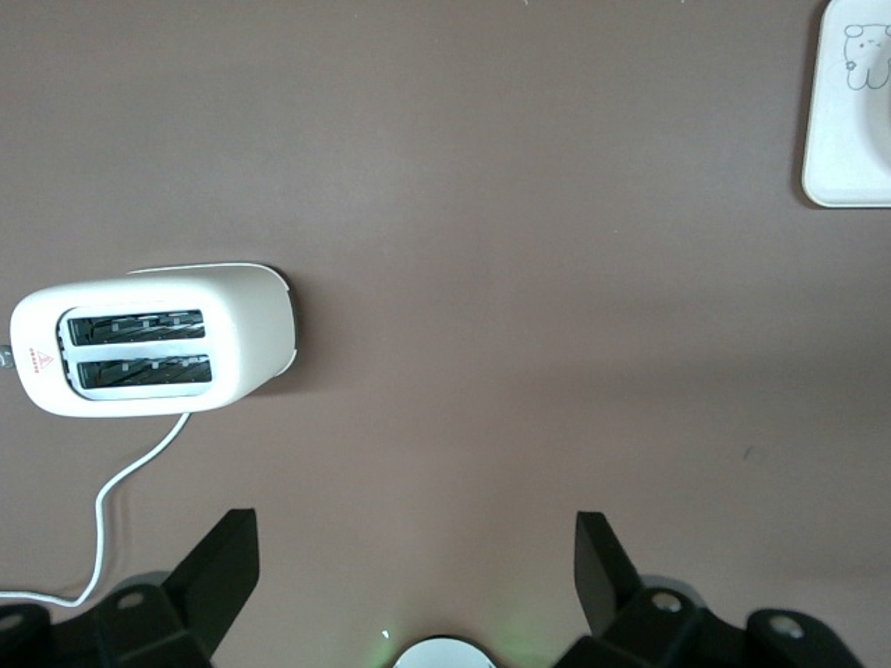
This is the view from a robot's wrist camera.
(1) What forward advance puts the fingertips level with the toaster at x=152, y=341 (cm)?
Solution: 33.6
(2) how much do i slide the jaws over and up or down so they're lined up on the toaster at x=152, y=341
Report lengths in cm. Positive means right and up.
Solution: -26.6, 3.1
